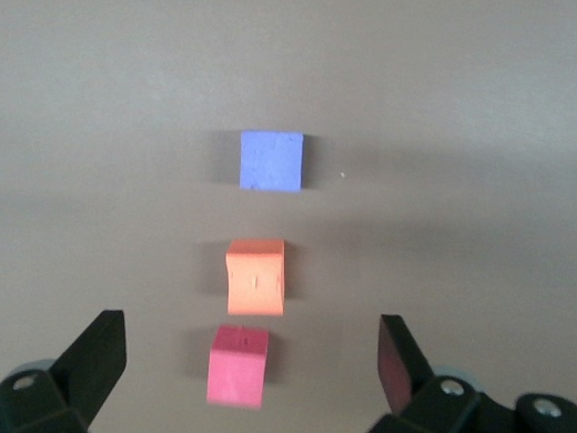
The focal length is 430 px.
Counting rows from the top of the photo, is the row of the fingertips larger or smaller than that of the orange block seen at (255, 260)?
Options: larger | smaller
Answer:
larger
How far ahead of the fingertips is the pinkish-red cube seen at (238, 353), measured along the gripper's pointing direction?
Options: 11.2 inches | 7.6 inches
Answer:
11.2 inches
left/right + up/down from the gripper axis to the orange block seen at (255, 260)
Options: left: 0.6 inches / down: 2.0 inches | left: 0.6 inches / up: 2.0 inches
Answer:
left: 0.6 inches / down: 2.0 inches
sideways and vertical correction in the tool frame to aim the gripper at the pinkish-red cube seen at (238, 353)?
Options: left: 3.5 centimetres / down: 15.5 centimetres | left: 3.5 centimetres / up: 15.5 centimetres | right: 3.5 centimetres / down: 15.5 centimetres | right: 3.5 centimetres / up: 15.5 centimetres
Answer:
left: 3.5 centimetres / down: 15.5 centimetres
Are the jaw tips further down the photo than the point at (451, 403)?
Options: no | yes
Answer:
no
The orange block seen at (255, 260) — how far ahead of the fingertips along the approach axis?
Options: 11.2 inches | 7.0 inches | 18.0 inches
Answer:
11.2 inches
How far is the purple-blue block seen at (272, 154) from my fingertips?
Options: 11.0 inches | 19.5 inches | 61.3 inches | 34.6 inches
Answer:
11.0 inches
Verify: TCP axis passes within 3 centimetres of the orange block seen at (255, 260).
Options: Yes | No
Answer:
No
